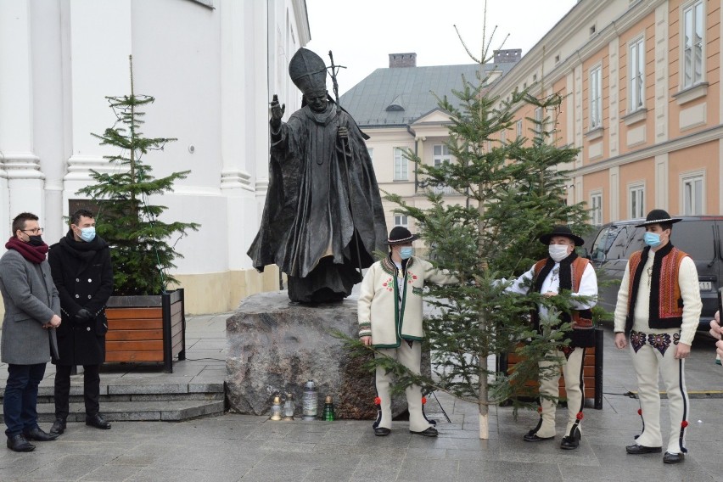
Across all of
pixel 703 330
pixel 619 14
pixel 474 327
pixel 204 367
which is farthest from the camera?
pixel 619 14

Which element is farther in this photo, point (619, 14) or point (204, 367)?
point (619, 14)

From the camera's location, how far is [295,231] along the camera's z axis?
6.74 meters

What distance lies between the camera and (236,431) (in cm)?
615

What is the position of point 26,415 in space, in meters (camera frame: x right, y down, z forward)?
(-2.58, 1.34, 5.86)

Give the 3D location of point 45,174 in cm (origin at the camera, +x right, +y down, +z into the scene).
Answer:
(-481, -101, 1157)

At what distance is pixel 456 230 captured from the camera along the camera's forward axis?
562 centimetres

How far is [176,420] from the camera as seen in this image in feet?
21.3

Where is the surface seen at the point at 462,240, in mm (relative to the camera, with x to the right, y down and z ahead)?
(739, -3, 5582)

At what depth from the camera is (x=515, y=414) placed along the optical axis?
5742mm

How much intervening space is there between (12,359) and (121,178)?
261 centimetres

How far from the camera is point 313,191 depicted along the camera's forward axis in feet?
22.2

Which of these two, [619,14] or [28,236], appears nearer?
[28,236]

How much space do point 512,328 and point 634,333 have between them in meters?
0.93

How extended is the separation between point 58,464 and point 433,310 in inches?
121

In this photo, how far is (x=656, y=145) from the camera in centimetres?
1964

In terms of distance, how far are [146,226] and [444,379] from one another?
356 cm

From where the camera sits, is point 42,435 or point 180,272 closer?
point 42,435

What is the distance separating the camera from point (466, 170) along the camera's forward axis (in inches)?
235

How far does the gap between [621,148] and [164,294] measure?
724 inches

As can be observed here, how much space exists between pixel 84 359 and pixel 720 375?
23.1 ft

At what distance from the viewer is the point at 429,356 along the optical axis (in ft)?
22.2

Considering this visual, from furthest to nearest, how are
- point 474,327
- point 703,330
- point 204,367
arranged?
point 703,330, point 204,367, point 474,327
